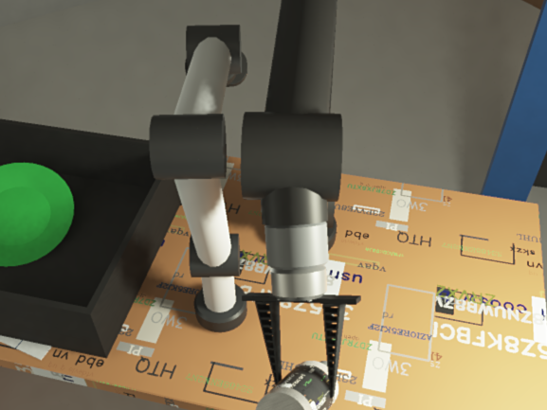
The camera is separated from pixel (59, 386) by 1.894 m.
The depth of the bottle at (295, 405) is 0.607 m.
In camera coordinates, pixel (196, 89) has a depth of 0.697 m.
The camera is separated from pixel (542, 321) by 1.020 m.
